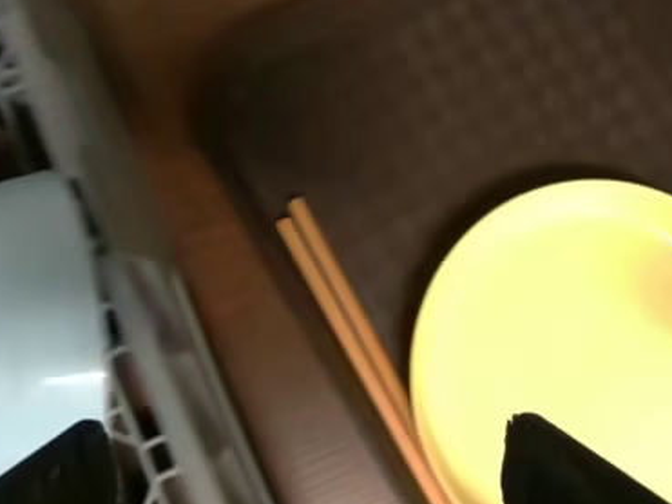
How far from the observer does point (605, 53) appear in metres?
0.323

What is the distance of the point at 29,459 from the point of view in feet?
0.249

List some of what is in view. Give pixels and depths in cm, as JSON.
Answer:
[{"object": "light blue bowl", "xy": [2, 332], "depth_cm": 16.3}]

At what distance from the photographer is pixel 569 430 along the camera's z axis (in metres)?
0.299

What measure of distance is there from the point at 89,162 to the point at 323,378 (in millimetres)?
151

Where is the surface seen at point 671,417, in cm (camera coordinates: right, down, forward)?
(16.6, 8.2, 30.4)

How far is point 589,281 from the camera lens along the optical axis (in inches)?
12.08

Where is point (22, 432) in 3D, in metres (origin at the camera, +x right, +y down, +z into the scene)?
(-0.093, 0.053, 0.168)

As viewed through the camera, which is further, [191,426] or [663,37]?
[663,37]

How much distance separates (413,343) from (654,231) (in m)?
0.138

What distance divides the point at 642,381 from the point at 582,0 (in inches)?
7.99

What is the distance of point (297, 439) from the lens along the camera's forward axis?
11.31 inches

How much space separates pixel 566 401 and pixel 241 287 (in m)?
0.170

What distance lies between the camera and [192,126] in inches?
11.76

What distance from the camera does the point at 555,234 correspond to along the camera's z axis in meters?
0.307

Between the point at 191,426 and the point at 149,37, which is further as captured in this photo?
the point at 149,37

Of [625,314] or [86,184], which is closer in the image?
[86,184]

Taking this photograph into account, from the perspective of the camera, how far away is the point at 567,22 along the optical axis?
0.323 m
